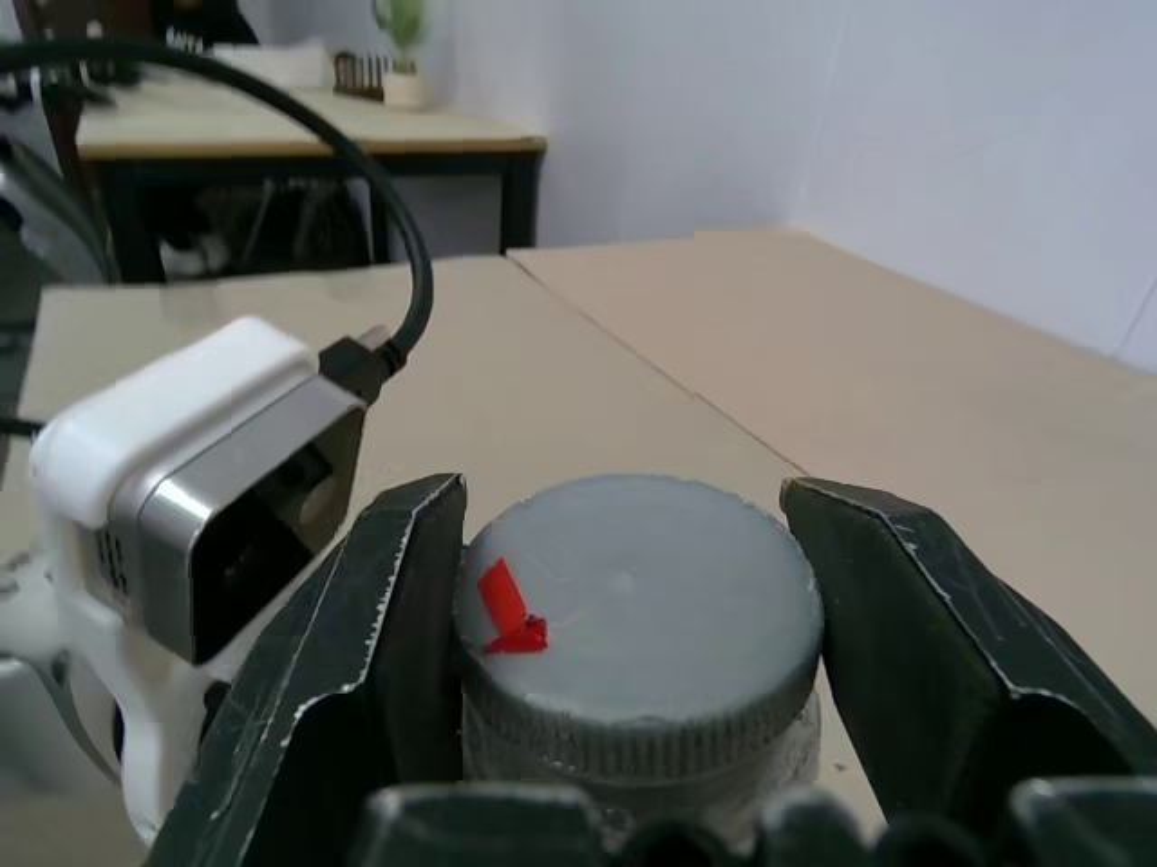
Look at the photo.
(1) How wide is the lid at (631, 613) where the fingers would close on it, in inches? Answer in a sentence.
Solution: The breadth of the lid at (631, 613) is about 1.6 inches.
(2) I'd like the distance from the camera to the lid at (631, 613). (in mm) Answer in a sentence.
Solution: From where the picture was taken, the lid at (631, 613) is about 81 millimeters away.
